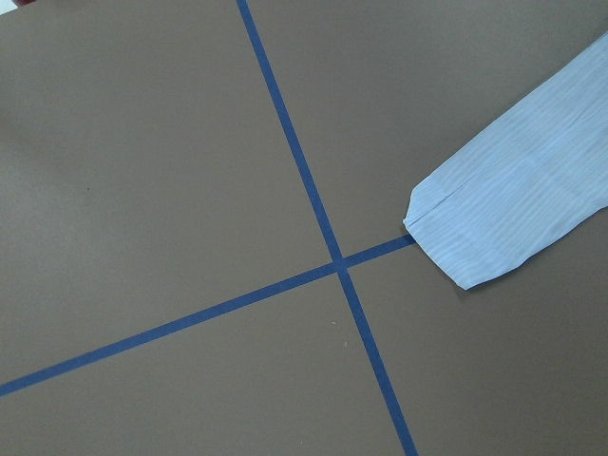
estimated 3D distance, the point at [475, 321] to the point at [289, 201]:
202 mm
nearer to lens (the point at [598, 379] / the point at [473, 24]):
The point at [598, 379]
camera depth of the point at [475, 321]:
393 mm
Euclidean distance the point at [201, 156] to the point at [473, 24]:
310 mm
farthest of the point at [201, 156] and the point at [558, 423]:
The point at [201, 156]
d(the point at [598, 379], the point at [370, 308]):
200 mm
the point at [289, 201] depth (from camera):
429 mm
distance from camera to the point at [370, 308]:
402 mm
